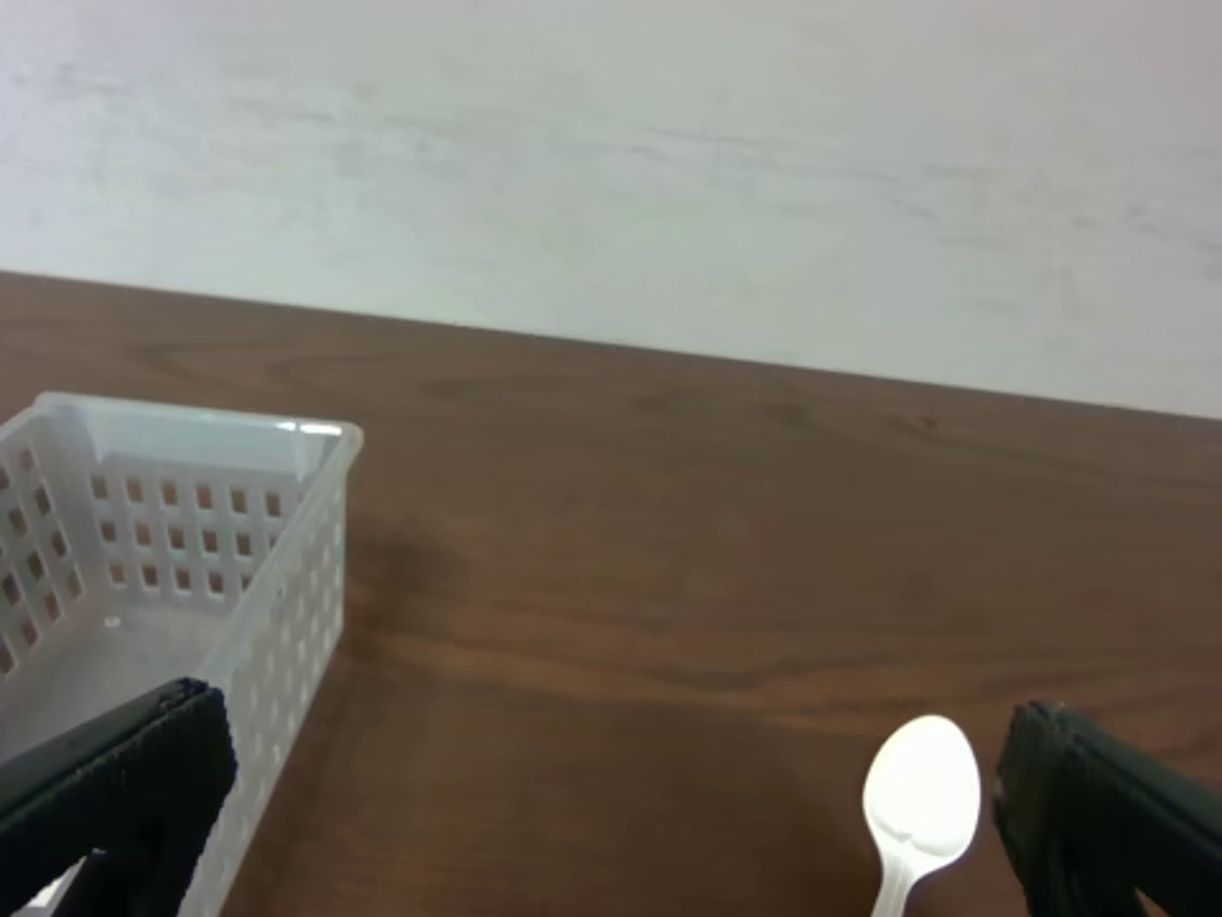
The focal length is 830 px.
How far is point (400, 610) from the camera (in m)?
0.356
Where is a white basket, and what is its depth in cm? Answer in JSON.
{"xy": [110, 561], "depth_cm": 33.2}
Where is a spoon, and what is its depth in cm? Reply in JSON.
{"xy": [925, 793], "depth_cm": 28.2}
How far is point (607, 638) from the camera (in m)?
0.355
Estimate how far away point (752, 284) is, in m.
0.579
